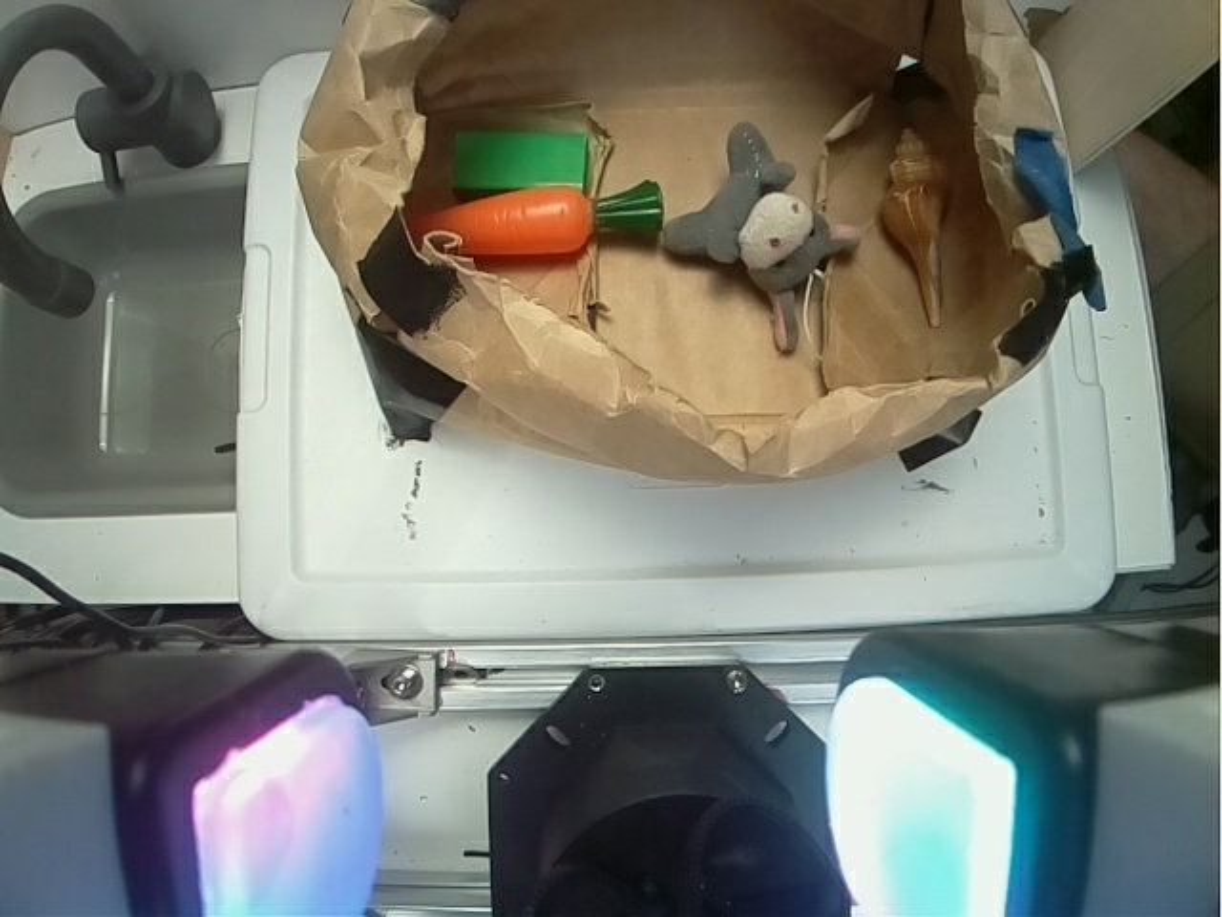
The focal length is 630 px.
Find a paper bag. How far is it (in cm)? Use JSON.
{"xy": [631, 409], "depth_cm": 16.8}
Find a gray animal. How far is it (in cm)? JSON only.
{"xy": [762, 234], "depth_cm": 25.2}
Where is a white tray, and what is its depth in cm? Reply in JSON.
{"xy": [669, 554], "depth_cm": 28.5}
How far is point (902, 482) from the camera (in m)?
0.285
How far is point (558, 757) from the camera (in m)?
0.256
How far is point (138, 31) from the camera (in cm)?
28.7
